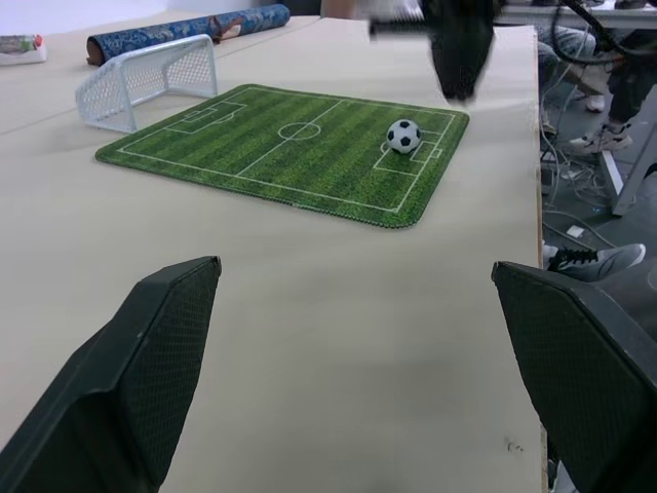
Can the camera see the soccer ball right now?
yep
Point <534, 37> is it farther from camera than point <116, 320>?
yep
